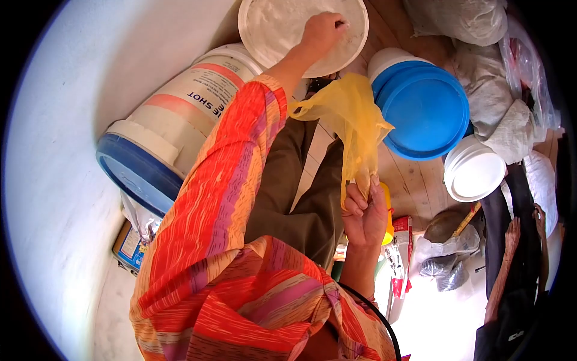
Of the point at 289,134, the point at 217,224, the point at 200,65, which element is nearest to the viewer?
the point at 217,224

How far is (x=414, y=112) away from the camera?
1.283ft

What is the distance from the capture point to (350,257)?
0.286 meters

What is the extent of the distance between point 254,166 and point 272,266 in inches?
4.80

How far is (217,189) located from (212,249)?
0.060 metres

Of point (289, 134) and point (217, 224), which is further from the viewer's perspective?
point (289, 134)

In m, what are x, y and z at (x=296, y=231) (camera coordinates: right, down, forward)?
(0.021, 0.136, 0.491)

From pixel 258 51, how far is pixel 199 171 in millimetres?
419

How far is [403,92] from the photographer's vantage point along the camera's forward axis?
0.355 metres

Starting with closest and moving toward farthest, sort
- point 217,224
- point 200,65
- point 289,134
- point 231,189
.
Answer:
point 217,224, point 231,189, point 200,65, point 289,134

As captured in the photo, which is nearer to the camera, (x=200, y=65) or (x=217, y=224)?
(x=217, y=224)

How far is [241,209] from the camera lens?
179mm

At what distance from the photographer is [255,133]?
23.0 centimetres

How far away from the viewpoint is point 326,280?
0.683 feet

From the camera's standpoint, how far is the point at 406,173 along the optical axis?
1007 millimetres

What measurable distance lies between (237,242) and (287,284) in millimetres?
74

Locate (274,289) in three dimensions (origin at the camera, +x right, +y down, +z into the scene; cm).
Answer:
(-1.4, 11.3, 16.9)

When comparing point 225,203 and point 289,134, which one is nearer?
point 225,203

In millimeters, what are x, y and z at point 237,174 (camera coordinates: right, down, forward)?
(-51, -7, 184)

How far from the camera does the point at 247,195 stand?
19.1cm

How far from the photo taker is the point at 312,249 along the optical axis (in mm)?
484

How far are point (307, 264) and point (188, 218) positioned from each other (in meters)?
0.153

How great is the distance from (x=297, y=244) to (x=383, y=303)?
5.361 ft
